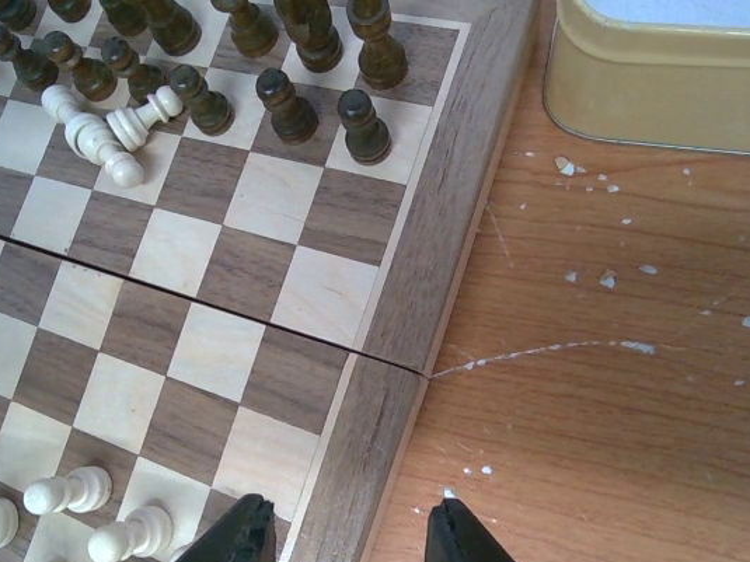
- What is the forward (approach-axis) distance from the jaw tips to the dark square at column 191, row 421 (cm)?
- The dark square at column 191, row 421: 8.4 centimetres.
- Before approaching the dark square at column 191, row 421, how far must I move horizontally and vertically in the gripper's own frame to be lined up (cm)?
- The in-plane displacement from the gripper axis to the dark square at column 191, row 421 amounts to 5.7 centimetres to the left and 4.2 centimetres down.
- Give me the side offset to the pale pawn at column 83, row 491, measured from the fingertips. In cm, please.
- 9.3 centimetres to the left, roughly.
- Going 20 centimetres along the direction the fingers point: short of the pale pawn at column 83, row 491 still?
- no
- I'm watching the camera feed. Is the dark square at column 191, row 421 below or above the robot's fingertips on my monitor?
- The dark square at column 191, row 421 appears above the robot's fingertips in the picture.
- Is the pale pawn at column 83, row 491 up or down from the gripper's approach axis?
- In gripper coordinates, pointing straight at the pale pawn at column 83, row 491 requires the gripper to move down.
